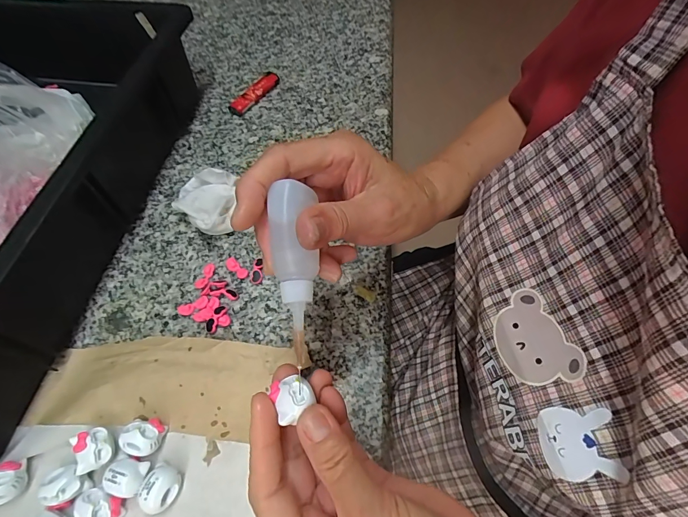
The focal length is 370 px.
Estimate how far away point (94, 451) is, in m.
0.235
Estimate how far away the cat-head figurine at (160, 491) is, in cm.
23.4
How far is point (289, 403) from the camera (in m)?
0.183
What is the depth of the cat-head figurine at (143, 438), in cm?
24.7
